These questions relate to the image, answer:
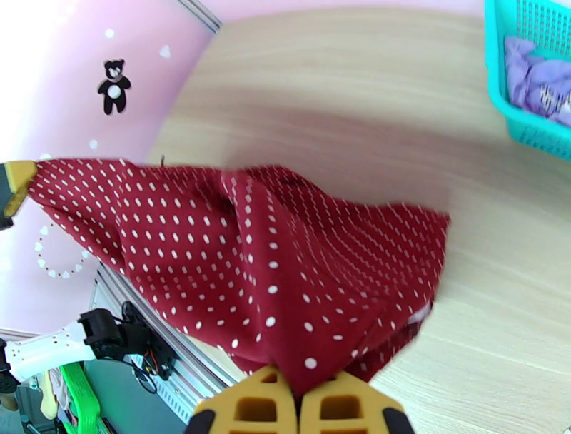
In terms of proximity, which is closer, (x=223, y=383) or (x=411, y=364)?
(x=411, y=364)

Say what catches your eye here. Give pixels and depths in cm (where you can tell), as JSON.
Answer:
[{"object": "pink wall", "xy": [157, 78], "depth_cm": 65.5}, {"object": "black bear sticker", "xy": [114, 86], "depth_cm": 57.2}, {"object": "teal basket", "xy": [496, 71], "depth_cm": 22.0}, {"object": "wooden table", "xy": [342, 86], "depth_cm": 43.2}, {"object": "red cloth", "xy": [271, 243]}, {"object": "purple shirt", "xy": [531, 78]}]

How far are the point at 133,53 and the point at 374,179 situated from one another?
25.83 inches

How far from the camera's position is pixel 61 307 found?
606 mm

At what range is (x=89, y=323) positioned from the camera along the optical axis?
408 millimetres

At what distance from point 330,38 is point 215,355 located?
1.923ft

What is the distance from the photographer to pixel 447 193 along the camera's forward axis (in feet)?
1.067

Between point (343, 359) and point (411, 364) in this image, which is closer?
point (343, 359)

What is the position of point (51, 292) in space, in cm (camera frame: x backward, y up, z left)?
(-57.2, -17.8, 64.7)

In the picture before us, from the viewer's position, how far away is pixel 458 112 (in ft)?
1.096

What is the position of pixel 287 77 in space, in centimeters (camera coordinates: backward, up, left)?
(-49.2, 26.5, 1.0)

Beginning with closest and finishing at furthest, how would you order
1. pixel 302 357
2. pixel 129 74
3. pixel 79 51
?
1. pixel 302 357
2. pixel 79 51
3. pixel 129 74

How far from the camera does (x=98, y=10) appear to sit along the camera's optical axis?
43.0 centimetres

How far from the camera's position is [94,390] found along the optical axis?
614 mm

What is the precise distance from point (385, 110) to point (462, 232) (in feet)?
0.655

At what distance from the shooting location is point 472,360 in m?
0.265

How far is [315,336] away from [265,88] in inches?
20.31

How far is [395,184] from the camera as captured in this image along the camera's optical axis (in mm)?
360
